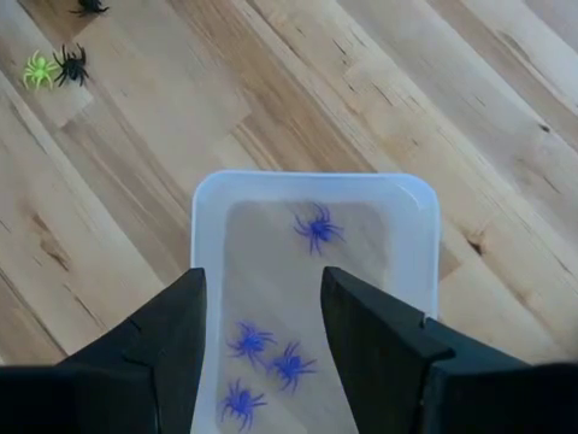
[request] Robot, how far forward along the tool axis is the black plastic spider at column 74, row 71 from your fingertips? (in centimeters)
[reply] The along-axis distance from the fingertips to the black plastic spider at column 74, row 71 works out to 22.2 cm.
[request] I need to know which of the purple spider at column 240, row 403 and the yellow-green plastic spider at column 39, row 70 is closer to the gripper fingertips.
[reply] Of the purple spider at column 240, row 403 and the yellow-green plastic spider at column 39, row 70, the one the claw is nearest to is the purple spider.
[request] How big is the sideways gap from the hand to the black plastic spider at column 74, row 71, and which way? (in centimeters)
[reply] Taken left-right from the claw, the black plastic spider at column 74, row 71 is located 13.4 cm to the left.
[request] Homework: given the wrist camera view, must the robot's hand move up or down to point directly at the black plastic spider at column 74, row 71?
[reply] To aim directly at the black plastic spider at column 74, row 71, the end effector must shift, in its own camera frame, up.
